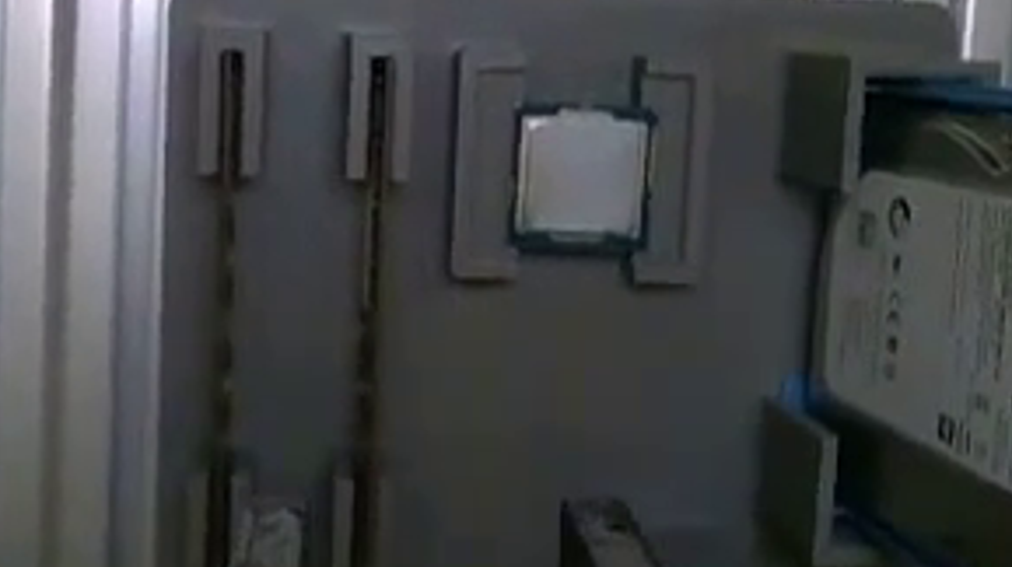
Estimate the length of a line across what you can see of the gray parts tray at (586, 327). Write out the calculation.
True size ≈ 17.0 cm
Opposite edges: (163, 335), (804, 360)
Apparent size = √((804 - 163)² + (360 - 335)²) = 641 px
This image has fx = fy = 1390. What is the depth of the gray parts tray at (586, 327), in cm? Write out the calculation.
Depth = focal length · true size / apparent size = 1390 · 17.0 / 641 = 36.9 cm
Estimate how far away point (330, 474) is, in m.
0.361
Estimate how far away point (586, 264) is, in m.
0.362
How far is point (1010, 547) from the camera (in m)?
0.277
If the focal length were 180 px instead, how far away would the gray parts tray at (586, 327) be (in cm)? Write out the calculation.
Depth = focal length · true size / apparent size = 180 · 17.0 / 641 = 4.8 cm
